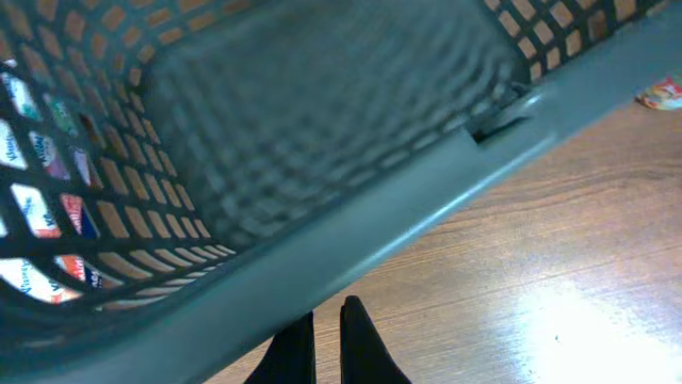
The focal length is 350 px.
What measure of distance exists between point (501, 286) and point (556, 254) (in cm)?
7.0

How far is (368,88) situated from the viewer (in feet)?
1.205

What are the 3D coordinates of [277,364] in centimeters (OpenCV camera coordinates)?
(-1.1, 3.0, 6.0)

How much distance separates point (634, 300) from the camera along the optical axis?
0.352 m

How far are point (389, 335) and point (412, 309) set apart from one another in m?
0.034

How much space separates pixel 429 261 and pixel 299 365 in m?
0.305

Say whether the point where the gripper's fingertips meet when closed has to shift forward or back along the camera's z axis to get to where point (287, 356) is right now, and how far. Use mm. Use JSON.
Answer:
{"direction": "back", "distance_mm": 32}

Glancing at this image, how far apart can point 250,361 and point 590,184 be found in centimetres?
40.0

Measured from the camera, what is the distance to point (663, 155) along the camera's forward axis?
389 mm

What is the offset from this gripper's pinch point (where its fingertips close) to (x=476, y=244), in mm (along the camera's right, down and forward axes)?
(140, 20, 261)

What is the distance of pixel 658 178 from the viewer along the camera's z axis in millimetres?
382

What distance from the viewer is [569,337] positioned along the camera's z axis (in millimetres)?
341

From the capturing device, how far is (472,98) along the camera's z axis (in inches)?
14.40

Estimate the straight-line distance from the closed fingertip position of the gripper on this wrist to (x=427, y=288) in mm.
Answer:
272

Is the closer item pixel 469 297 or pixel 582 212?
pixel 469 297

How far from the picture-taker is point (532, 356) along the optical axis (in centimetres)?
33.5

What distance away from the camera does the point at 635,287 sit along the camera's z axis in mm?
355

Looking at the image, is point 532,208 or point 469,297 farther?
point 532,208

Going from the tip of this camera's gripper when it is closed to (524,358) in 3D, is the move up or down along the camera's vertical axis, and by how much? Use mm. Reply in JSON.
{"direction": "down", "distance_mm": 128}

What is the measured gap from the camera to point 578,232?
14.36 inches

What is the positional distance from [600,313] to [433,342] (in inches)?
6.92

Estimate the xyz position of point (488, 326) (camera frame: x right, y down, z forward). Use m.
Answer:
(0.145, 0.132, 0.339)

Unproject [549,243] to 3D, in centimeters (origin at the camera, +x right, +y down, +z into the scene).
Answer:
(21.8, 5.3, 36.0)

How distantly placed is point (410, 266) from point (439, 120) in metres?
0.153
